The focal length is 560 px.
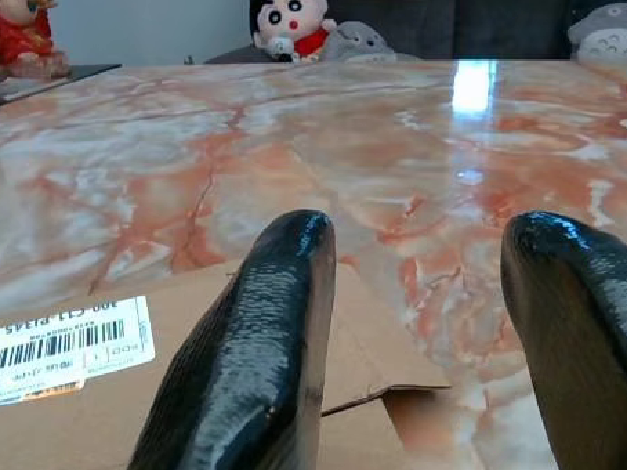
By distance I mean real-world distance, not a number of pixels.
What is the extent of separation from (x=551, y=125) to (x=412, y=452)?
405 millimetres

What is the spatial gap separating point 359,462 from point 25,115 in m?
0.637

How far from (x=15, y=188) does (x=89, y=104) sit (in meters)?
0.285

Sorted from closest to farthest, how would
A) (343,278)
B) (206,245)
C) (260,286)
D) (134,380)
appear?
(260,286) → (134,380) → (343,278) → (206,245)

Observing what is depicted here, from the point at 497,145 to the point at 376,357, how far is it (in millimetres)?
300

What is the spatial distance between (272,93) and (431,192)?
355 mm

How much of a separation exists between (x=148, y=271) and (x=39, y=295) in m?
0.055

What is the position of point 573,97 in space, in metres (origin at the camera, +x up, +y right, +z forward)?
(0.148, 0.280, 0.587)

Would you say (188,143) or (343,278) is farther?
(188,143)

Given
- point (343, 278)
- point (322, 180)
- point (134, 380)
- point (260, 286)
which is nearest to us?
point (260, 286)

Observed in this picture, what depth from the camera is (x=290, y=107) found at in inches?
24.30

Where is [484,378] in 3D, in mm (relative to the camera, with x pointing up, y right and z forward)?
(-56, 66, 212)

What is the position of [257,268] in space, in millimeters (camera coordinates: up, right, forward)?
(-4, -7, 75)

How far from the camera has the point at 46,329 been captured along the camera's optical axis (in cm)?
24.2

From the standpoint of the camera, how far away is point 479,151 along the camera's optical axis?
0.451 m

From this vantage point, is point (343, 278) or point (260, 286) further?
point (343, 278)

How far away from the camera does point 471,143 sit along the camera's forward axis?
47.0 cm

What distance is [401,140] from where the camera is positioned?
489mm

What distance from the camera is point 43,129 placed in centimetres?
59.9

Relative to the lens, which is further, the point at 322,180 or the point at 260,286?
the point at 322,180

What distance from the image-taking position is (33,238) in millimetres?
357

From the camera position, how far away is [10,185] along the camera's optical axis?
17.67 inches

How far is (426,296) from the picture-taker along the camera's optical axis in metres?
0.266
